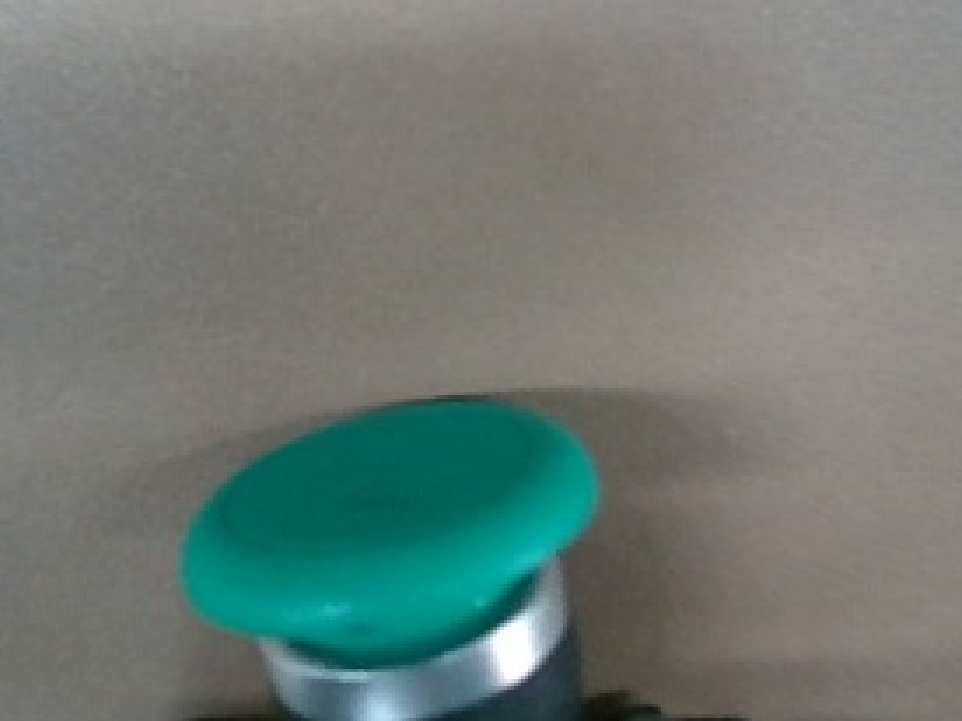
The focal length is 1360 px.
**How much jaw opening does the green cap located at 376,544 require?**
3.7 cm

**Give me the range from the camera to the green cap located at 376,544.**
11.9 cm

